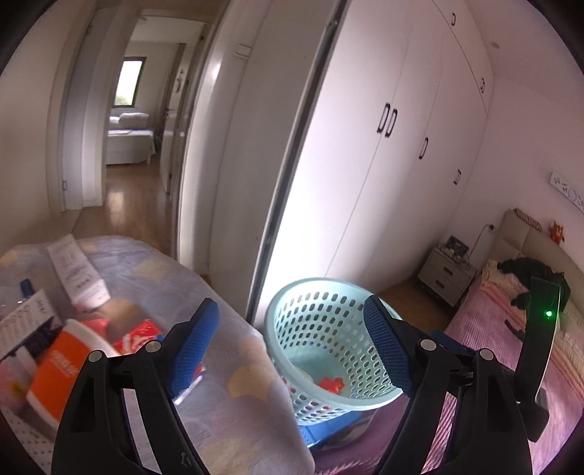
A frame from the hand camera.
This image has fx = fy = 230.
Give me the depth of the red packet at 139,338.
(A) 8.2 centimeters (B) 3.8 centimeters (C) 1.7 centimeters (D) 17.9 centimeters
D
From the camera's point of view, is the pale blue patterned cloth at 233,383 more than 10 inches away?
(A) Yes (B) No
B
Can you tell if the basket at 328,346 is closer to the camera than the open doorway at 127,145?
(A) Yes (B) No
A
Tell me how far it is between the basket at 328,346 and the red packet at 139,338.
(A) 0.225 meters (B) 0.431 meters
B
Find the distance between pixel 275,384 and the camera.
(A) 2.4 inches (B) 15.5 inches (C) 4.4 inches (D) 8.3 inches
D
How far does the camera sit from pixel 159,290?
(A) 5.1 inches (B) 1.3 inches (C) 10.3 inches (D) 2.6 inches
C
